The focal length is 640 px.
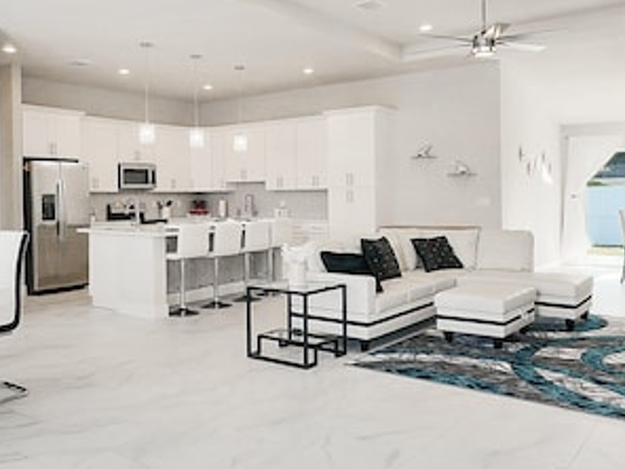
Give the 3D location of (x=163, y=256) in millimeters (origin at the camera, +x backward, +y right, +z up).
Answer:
(-6569, -1570, -223)

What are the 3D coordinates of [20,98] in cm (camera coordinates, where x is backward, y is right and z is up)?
(-757, -367, 171)

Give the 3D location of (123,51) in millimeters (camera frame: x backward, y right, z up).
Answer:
(-7102, -2194, 2112)

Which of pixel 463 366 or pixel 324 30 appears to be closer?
pixel 463 366

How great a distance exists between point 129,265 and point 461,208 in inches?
175

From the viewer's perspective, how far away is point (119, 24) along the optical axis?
235 inches

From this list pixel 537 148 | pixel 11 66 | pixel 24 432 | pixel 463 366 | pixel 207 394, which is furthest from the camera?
pixel 537 148

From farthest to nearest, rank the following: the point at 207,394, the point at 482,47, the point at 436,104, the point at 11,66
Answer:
the point at 436,104
the point at 11,66
the point at 482,47
the point at 207,394

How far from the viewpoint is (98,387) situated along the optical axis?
418 centimetres

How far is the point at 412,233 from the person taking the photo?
7.55 metres

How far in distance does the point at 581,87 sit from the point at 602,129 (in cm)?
375

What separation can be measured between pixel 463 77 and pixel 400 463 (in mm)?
6543

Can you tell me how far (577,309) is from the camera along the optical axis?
20.5 ft

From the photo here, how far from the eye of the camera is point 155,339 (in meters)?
5.59

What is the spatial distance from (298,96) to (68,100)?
3.52 meters

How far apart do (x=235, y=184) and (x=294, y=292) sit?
5938 mm

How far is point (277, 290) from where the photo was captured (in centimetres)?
509

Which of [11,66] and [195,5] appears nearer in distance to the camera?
[195,5]

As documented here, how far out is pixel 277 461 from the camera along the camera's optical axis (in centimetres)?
313

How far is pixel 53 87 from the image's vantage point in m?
8.70

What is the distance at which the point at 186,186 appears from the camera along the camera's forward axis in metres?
10.4

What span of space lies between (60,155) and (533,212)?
7165mm

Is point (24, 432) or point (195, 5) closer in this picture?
point (24, 432)
